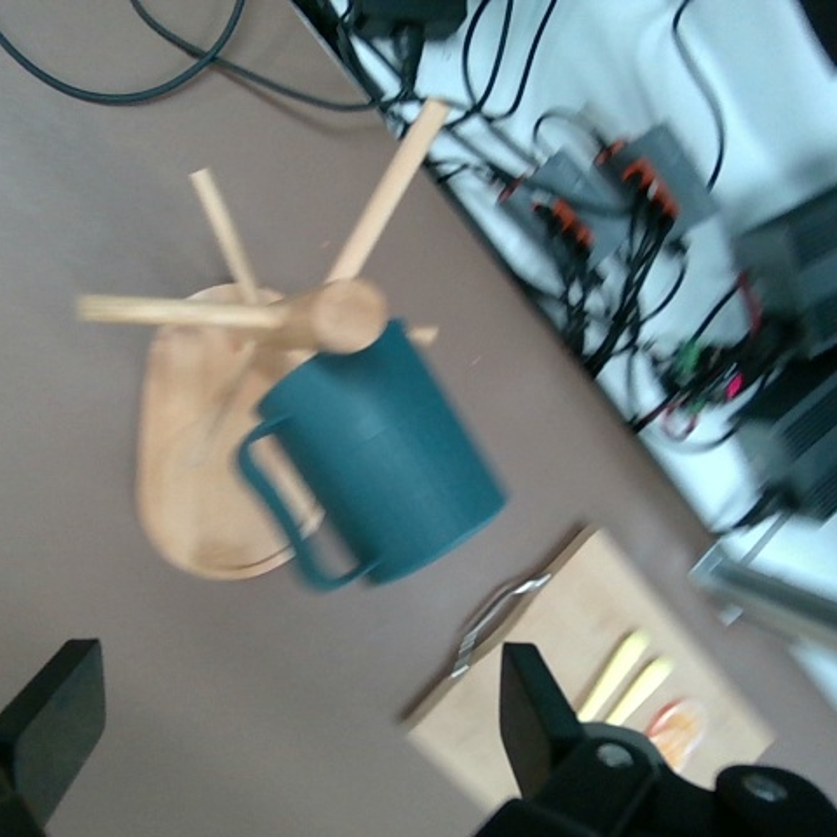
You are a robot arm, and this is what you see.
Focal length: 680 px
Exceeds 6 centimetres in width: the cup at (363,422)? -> Yes
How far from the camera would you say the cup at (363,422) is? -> It's 24.4 centimetres away.
